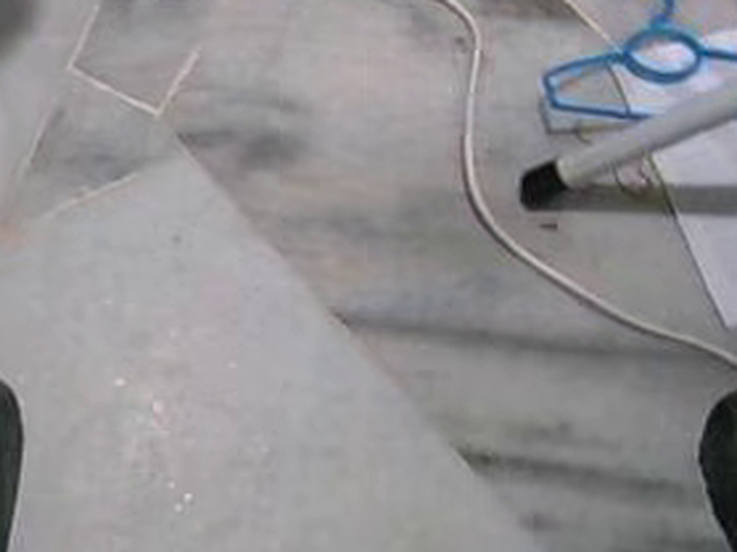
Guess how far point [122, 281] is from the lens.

Approx. 29.9 in.

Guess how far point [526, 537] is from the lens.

Approx. 29.1 in.

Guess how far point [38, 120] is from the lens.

Approx. 31.3 in.

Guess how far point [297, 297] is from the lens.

Approx. 30.5 in.

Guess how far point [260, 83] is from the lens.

Approx. 32.7 in.

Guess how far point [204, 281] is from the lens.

Approx. 30.2 in.

